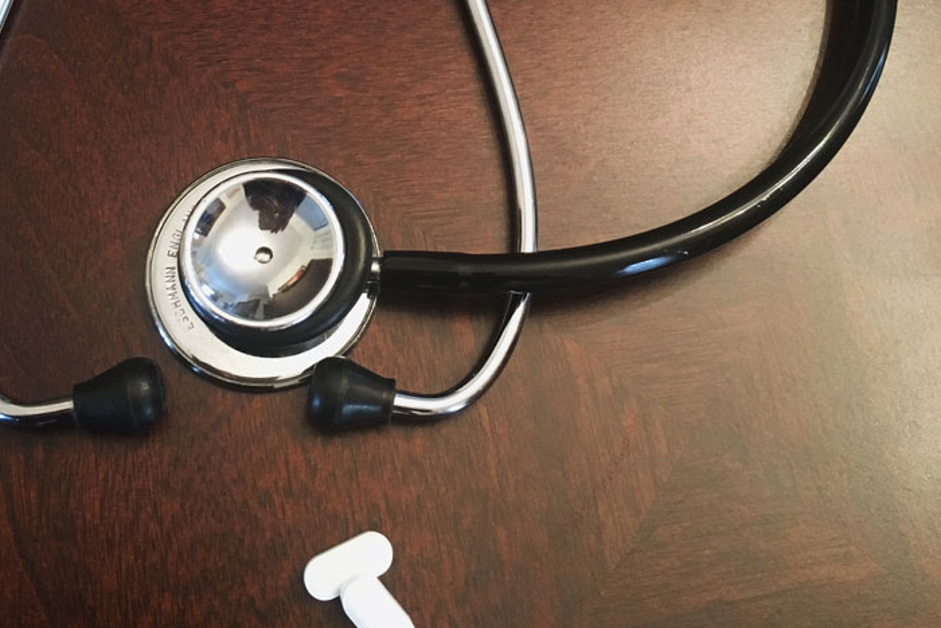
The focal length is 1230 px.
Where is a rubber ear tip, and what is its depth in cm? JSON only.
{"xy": [121, 398], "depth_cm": 22.9}
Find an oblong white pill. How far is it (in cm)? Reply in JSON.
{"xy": [347, 564], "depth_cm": 23.2}
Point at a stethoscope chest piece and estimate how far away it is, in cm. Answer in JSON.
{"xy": [262, 272], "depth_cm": 23.2}
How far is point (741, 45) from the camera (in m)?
0.277
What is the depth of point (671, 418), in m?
0.249
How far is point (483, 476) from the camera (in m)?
0.242
